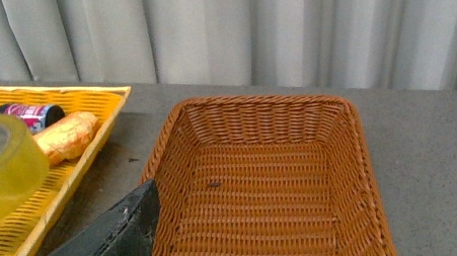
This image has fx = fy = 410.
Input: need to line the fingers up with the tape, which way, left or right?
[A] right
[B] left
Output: [B] left
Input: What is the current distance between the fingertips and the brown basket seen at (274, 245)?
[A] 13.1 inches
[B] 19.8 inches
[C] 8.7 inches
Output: [A] 13.1 inches
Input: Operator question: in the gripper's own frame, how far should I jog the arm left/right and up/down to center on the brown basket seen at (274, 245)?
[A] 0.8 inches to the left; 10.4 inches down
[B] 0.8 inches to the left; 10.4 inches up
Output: [A] 0.8 inches to the left; 10.4 inches down
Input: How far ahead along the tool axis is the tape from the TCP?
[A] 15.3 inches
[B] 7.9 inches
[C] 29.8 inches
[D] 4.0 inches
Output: [B] 7.9 inches
